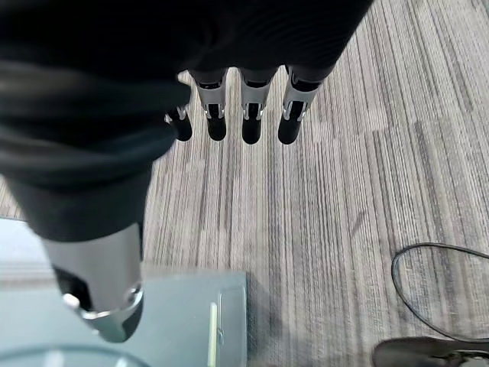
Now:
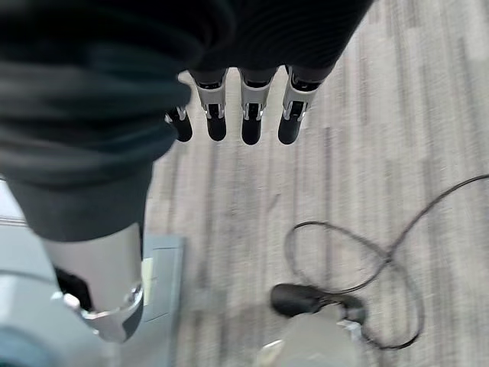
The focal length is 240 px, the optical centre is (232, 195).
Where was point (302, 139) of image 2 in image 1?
[384, 140]
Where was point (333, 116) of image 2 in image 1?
[421, 107]
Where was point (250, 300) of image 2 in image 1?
[344, 353]
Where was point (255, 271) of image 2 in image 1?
[346, 314]
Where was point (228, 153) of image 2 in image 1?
[289, 169]
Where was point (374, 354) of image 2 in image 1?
out of view
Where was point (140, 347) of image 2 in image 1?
out of view
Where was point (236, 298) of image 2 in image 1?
[324, 350]
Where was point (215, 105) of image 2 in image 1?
on the gripper
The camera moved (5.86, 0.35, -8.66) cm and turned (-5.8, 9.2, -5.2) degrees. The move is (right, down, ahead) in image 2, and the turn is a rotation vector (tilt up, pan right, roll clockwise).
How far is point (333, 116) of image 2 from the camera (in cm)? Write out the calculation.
Match in image 1: (421, 107)
Lens distortion: small
With the camera's turn undone = (421, 107) rotated by (5.8, -9.2, 5.2) degrees = (378, 104)
Parallax in x = 378 - 333 = 45 px
Pixels from centre = 378 - 232 = 146 px
Depth = (focal length · move right - pixels from centre · move ahead) / parallax = (240 · 5.86 - 146 · (-8.66)) / 45 = (1406.4 - (-1264.36)) / 45 = 2670.76 / 45 = 59.4 cm
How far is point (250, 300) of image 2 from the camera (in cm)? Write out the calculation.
Match in image 1: (344, 353)
Lens distortion: small
With the camera's turn undone = (344, 353) rotated by (5.8, -9.2, 5.2) degrees = (283, 320)
Parallax in x = 283 - 250 = 33 px
Pixels from centre = 283 - 232 = 51 px
Depth = (focal length · move right - pixels from centre · move ahead) / parallax = (240 · 5.86 - 51 · (-8.66)) / 33 = (1406.4 - (-441.66)) / 33 = 1848.06 / 33 = 56.0 cm
